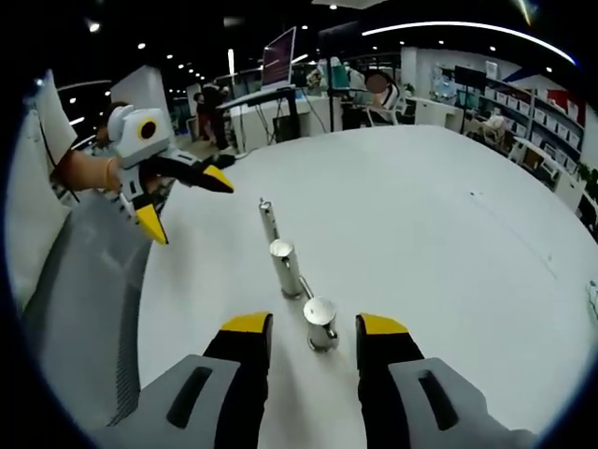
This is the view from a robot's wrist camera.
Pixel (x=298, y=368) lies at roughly 13 cm from the camera.
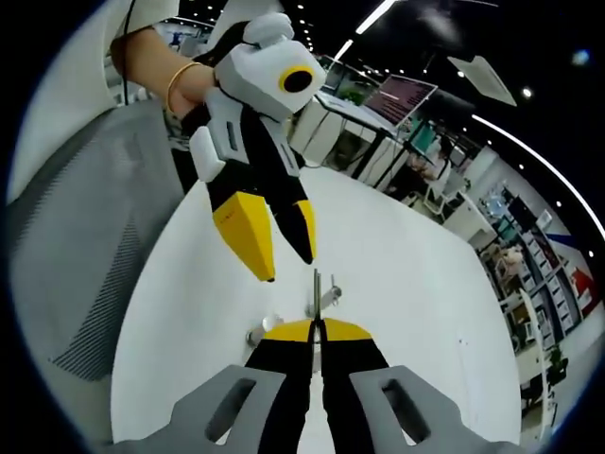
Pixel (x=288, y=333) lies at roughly 9 cm from the camera.
